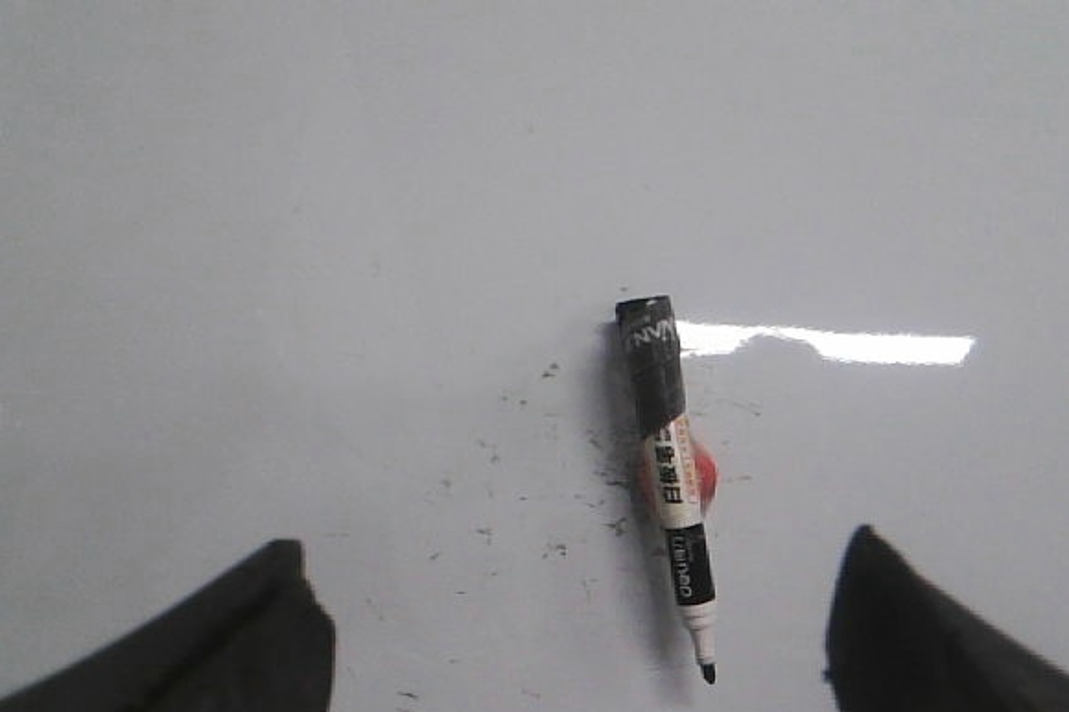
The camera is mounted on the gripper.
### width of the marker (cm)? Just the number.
1.6

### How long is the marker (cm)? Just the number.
13.6

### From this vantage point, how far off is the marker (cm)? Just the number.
31.4

